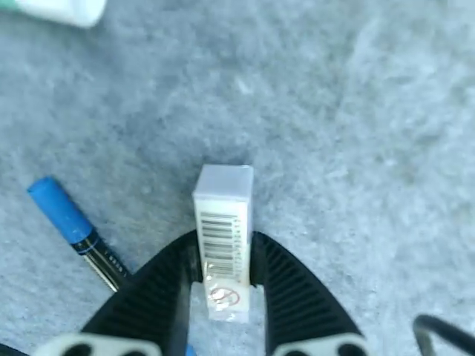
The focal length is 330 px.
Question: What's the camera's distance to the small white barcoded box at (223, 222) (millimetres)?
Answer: Roughly 99 millimetres.

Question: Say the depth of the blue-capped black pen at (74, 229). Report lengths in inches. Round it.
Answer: Roughly 5 inches.

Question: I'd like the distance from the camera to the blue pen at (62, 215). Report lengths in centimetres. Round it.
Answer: Roughly 12 centimetres.

